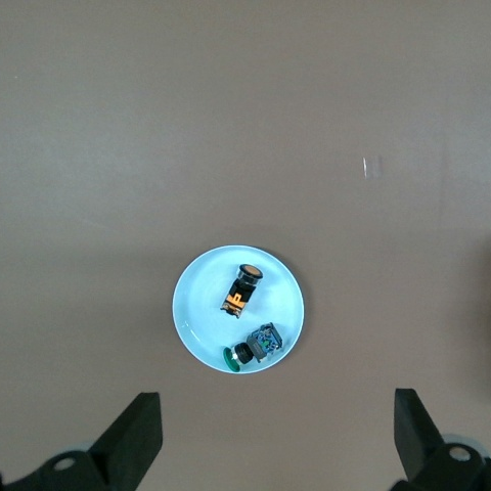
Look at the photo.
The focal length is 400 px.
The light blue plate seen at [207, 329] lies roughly 44 cm from the fingertips.
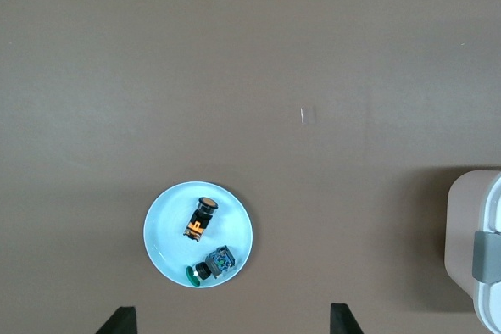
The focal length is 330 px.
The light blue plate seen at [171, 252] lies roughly 44 cm from the fingertips.
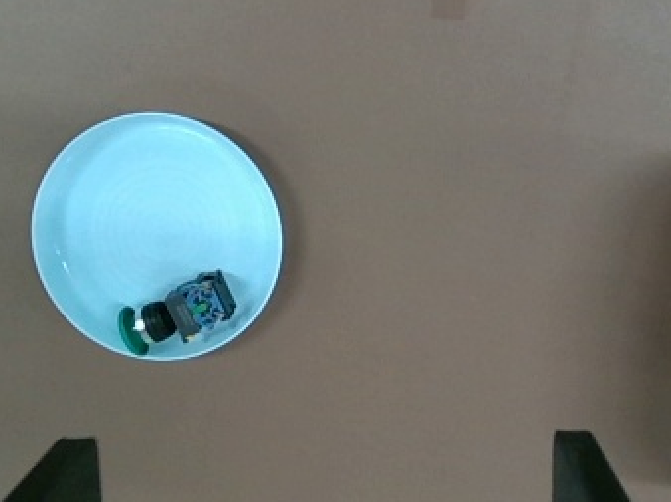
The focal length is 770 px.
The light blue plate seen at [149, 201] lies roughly 44 cm from the fingertips.
